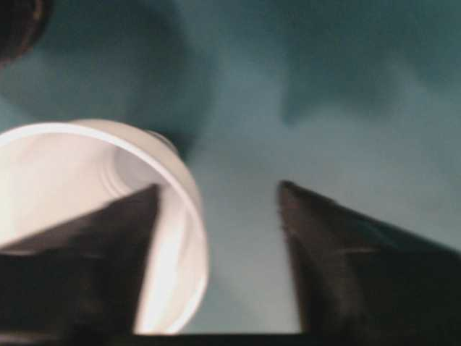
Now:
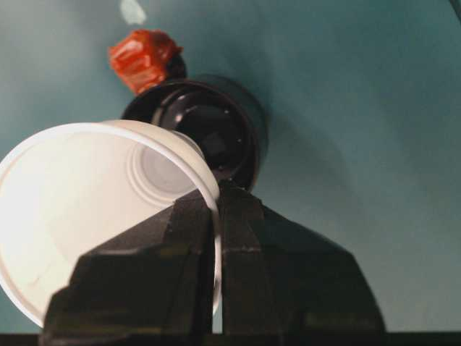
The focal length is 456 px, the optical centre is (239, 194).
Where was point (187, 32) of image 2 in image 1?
out of view
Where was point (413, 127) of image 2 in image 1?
out of view
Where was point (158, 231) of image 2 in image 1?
on the gripper
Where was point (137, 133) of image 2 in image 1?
moved
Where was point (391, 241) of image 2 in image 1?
[273, 113]
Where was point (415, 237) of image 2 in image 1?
[306, 103]
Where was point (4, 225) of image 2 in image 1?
out of view
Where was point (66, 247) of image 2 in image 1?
out of view
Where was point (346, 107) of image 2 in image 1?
out of view
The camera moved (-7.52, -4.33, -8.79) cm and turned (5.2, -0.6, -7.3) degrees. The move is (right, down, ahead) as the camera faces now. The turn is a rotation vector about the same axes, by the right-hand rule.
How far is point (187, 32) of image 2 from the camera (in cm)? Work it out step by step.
Same point in image 1: out of view, so can't triangulate
Depth: about 26.5 cm
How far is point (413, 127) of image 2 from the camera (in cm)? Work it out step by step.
Same point in image 1: out of view, so can't triangulate
Depth: about 25.9 cm
